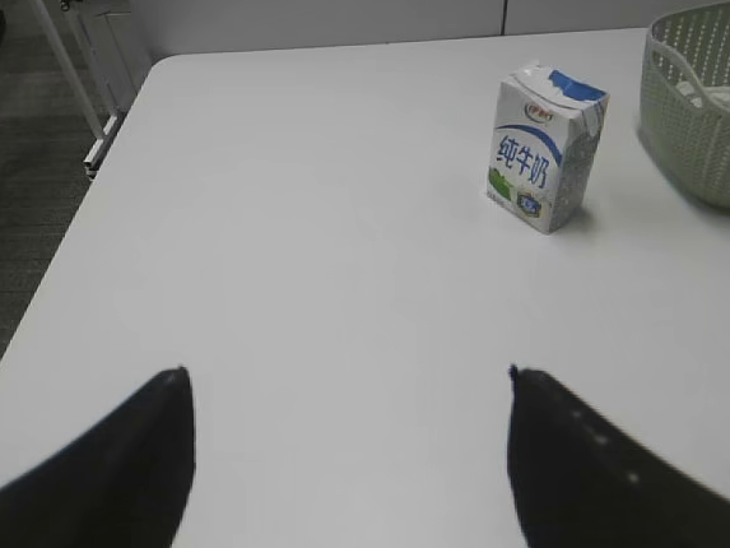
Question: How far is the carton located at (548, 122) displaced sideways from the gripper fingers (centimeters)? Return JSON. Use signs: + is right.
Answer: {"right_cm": 13.2}

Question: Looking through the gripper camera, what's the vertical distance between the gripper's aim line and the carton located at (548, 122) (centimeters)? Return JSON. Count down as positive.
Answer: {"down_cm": -0.3}

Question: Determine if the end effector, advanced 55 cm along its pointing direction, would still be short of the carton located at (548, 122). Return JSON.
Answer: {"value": false}

